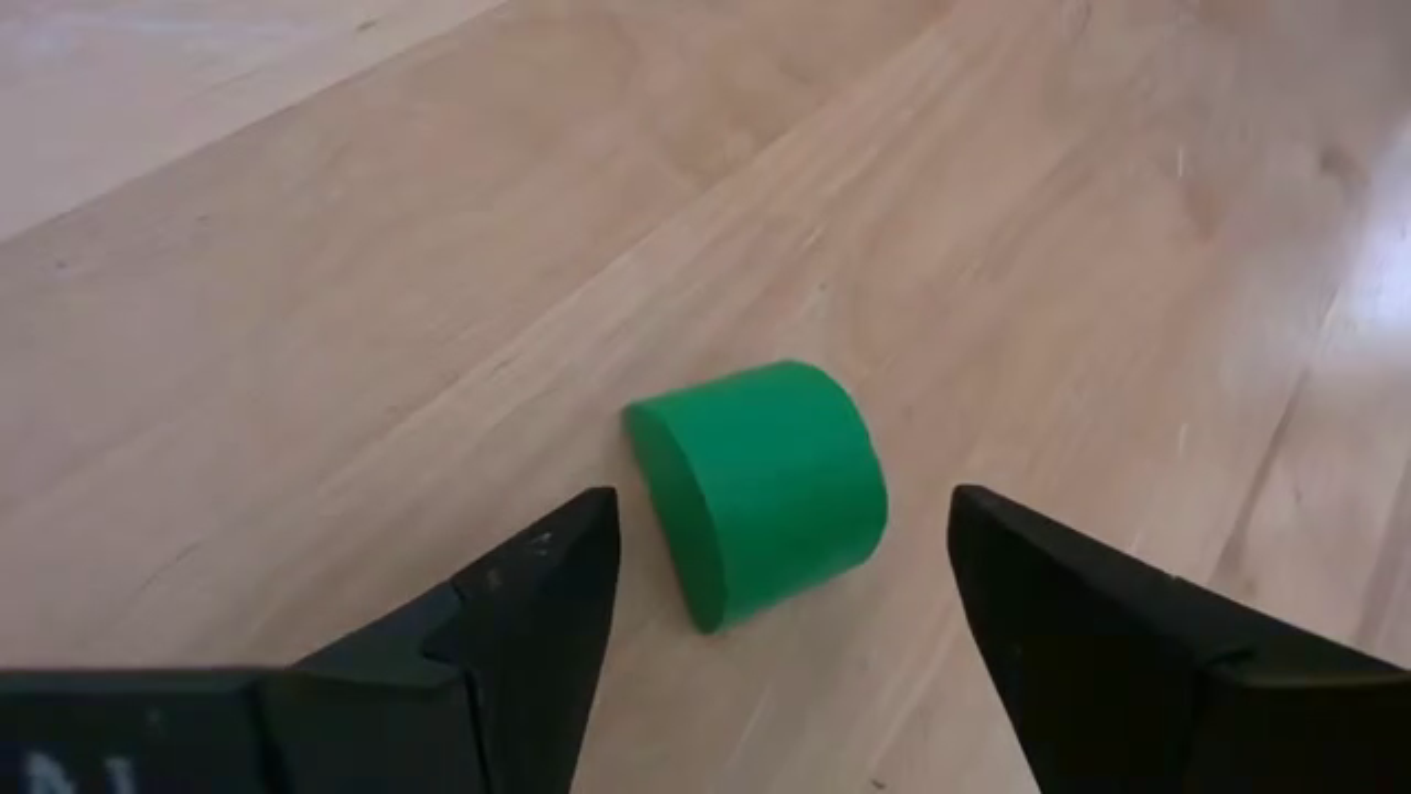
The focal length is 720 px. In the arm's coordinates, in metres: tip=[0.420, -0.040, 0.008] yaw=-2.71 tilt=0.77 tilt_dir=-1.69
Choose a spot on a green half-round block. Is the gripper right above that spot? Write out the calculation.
Green half-round block: pixel (759, 490)
Going straight down, the gripper lands at: (777, 528)
Gap right in the image: about -0.008 m
Gap up in the image: about 0.005 m
Image right, in the arm's axes = (cos(yaw), sin(yaw)) = (cos(-2.71), sin(-2.71)) = (-0.908, -0.418)
Image up, in the arm's axes = (-sin(yaw), cos(yaw)) = (0.418, -0.908)
Move = gap right * image right + gap up * image up = -0.008 * (-0.908, -0.418) + 0.005 * (0.418, -0.908) = (0.009, -0.001) m
New position = tip + move = (0.420, -0.040) + (0.009, -0.001) = (0.429, -0.041) m
Length of the move = sqrt(0.009^2 + (-0.001)^2) = 0.009 m
Lined up (within 0.02 m)? 0.009 < 0.02, so yes
